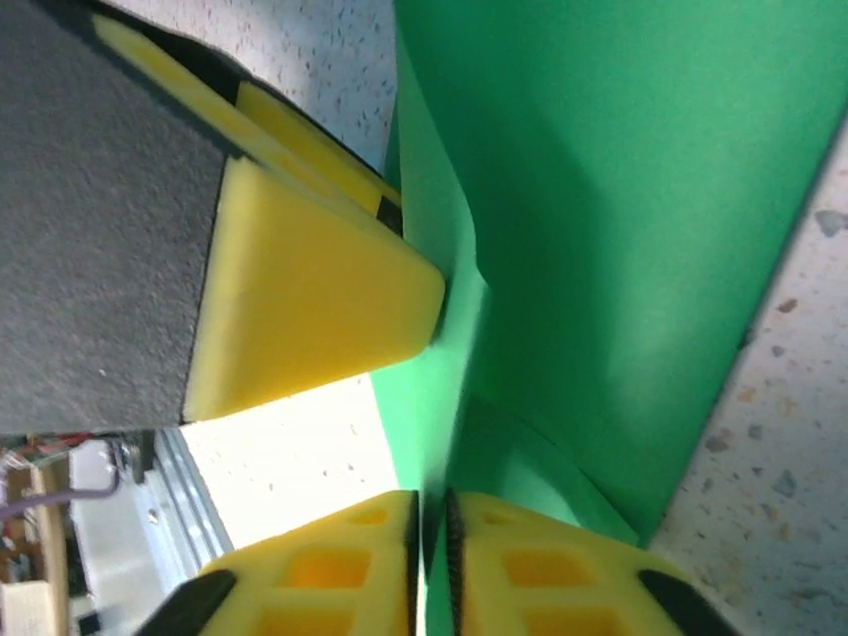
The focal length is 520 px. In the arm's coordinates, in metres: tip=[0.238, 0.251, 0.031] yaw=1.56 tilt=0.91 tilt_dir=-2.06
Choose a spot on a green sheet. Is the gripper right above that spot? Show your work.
Green sheet: at (611, 158)
Where the gripper would land: (506, 486)
Offset right in the picture ≈ 0.020 m
Offset up in the picture ≈ 0.062 m
Picture right, in the arm's axes = (cos(yaw), sin(yaw)) = (cos(1.56), sin(1.56)) = (0.011, 1.000)
Picture up, in the arm's axes = (-sin(yaw), cos(yaw)) = (-1.000, 0.011)
Move = offset right × picture right + offset up × picture up = 0.020 × (0.011, 1.000) + 0.062 × (-1.000, 0.011) = (-0.062, 0.021) m
Goal = tip + move = (0.238, 0.251) + (-0.062, 0.021) = (0.176, 0.272) m
Length of the move = √((-0.062)² + 0.021²) = 0.065 m
Lined up (within 0.02 m)? 0.065 ≥ 0.02, so no
